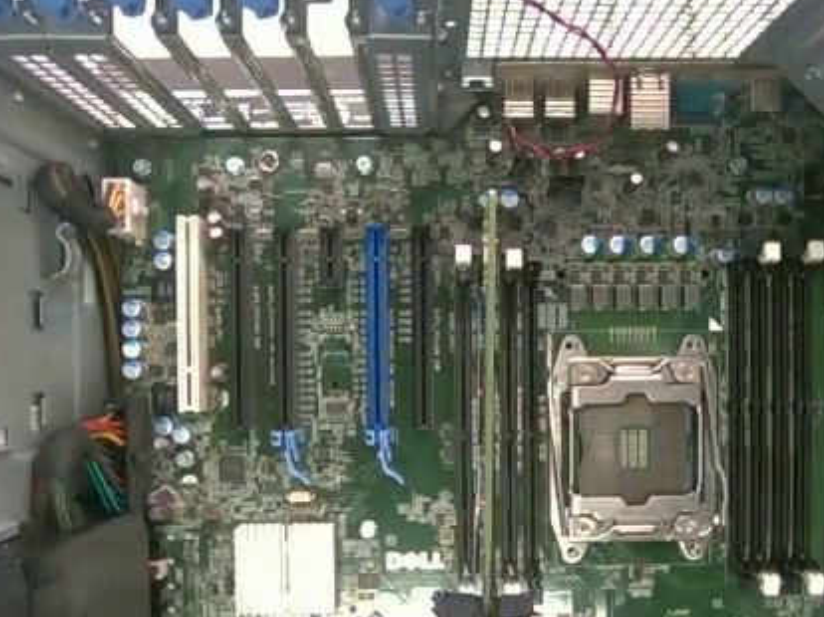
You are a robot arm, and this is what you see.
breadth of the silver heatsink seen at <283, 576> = 4.4 cm.
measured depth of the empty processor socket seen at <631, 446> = 35.6 cm.
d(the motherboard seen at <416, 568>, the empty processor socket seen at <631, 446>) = 11.2 cm.
